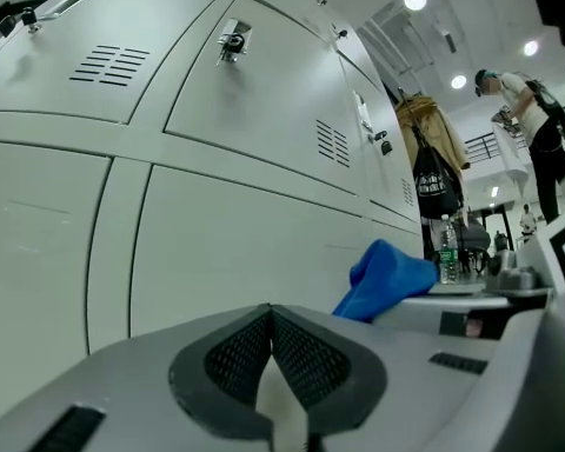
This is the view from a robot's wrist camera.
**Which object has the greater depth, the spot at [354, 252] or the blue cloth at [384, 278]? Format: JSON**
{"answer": "spot at [354, 252]"}

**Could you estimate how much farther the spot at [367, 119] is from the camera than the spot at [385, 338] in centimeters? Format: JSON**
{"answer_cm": 27.0}

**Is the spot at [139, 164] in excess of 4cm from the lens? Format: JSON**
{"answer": true}

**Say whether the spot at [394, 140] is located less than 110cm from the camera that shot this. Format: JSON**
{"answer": true}

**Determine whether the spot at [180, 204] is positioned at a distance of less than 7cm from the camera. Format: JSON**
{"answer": false}

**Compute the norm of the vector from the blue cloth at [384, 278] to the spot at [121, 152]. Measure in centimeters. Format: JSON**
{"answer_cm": 21.0}

